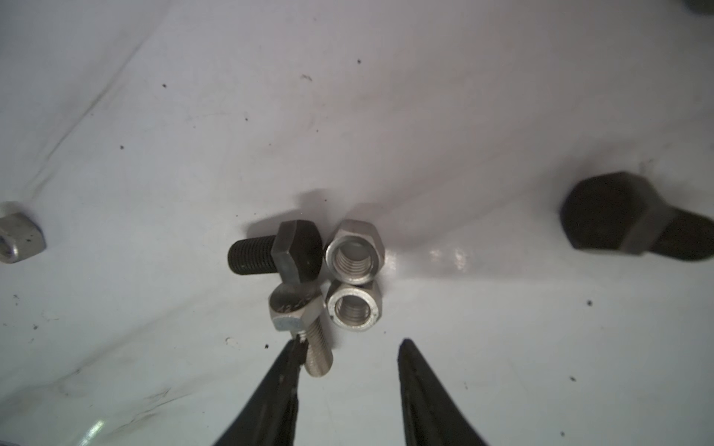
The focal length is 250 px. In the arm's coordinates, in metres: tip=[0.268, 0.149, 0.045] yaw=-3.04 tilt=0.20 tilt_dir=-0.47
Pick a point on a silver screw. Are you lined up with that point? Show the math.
Silver screw: pixel (305, 327)
Spot straight below the gripper: (354, 306)
Error right in the picture ≈ -0.019 m
Error up in the picture ≈ -0.003 m
Picture right, in the arm's axes = (cos(yaw), sin(yaw)) = (cos(-3.04), sin(-3.04)) = (-0.995, -0.101)
Picture up, in the arm's axes = (-sin(yaw), cos(yaw)) = (0.101, -0.995)
Move = error right × picture right + error up × picture up = -0.019 × (-0.995, -0.101) + (-0.003) × (0.101, -0.995) = (0.019, 0.005) m
Goal = tip + move = (0.268, 0.149) + (0.019, 0.005) = (0.287, 0.154) m
Length of the move = √(0.019² + 0.005²) = 0.01965 m
Lined up (within 0.02 m)? 0.01965 < 0.02, so yes
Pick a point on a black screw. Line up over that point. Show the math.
Black screw: pixel (275, 257)
Spot straight below the gripper: (354, 306)
Error right in the picture ≈ -0.028 m
Error up in the picture ≈ 0.031 m
Picture right, in the arm's axes = (cos(yaw), sin(yaw)) = (cos(-3.04), sin(-3.04)) = (-0.995, -0.101)
Picture up, in the arm's axes = (-sin(yaw), cos(yaw)) = (0.101, -0.995)
Move = error right × picture right + error up × picture up = -0.028 × (-0.995, -0.101) + 0.031 × (0.101, -0.995) = (0.031, -0.028) m
Goal = tip + move = (0.268, 0.149) + (0.031, -0.028) = (0.299, 0.121) m
Length of the move = √(0.031² + (-0.028)²) = 0.042 m
Already lined up (within 0.02 m)? 0.042 ≥ 0.02, so no
